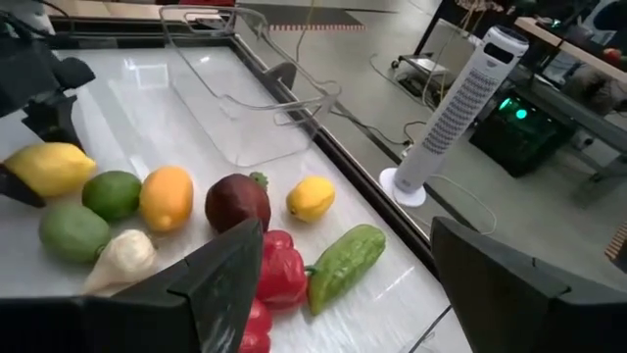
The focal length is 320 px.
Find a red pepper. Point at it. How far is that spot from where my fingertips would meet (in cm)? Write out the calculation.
Where the fingertips would meet: pixel (348, 232), depth ≈ 10.9 cm
Red pepper: pixel (281, 287), depth ≈ 28.5 cm
Ahead = object depth − fingertip depth = 28.5 − 10.9 = 17.6 cm
Right of the fingertips ≈ -4.3 cm
Down from the fingertips ≈ 8.0 cm
Total distance = √(ahead² + right² + down²) = √(17.6² + (-4.3)² + 8.0²) = 19.8 cm
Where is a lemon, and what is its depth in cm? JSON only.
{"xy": [51, 165], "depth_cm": 29.2}
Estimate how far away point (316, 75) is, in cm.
277.0
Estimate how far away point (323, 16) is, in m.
3.954
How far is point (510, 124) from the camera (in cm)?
249.1
